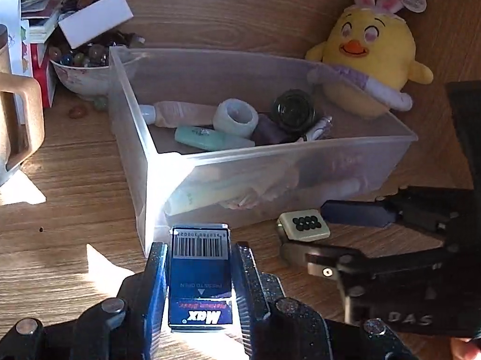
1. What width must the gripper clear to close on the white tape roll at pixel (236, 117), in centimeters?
4.0
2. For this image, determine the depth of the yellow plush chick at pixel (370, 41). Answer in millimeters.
318
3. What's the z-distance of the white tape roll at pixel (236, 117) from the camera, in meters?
0.276
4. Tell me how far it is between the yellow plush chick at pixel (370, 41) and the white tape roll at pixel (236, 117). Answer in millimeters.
242
